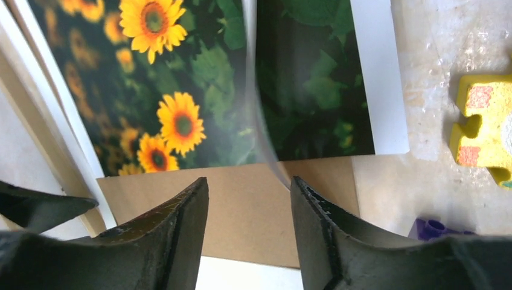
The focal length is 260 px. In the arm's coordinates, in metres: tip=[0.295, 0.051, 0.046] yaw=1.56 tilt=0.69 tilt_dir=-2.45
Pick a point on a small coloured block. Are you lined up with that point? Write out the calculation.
Small coloured block: at (480, 140)
Going straight down, the gripper lands at: (271, 163)
Offset right in the picture ≈ 0.099 m
Offset up in the picture ≈ 0.039 m
Picture right, in the arm's axes = (cos(yaw), sin(yaw)) = (cos(1.56), sin(1.56)) = (0.011, 1.000)
Picture up, in the arm's axes = (-sin(yaw), cos(yaw)) = (-1.000, 0.011)
Move = offset right · picture right + offset up · picture up = 0.099 · (0.011, 1.000) + 0.039 · (-1.000, 0.011) = (-0.038, 0.099) m
Goal = tip + move = (0.295, 0.051) + (-0.038, 0.099) = (0.257, 0.150) m
Distance to move = √((-0.038)² + 0.099²) = 0.106 m
Lined up (within 0.02 m)? 0.106 ≥ 0.02, so no
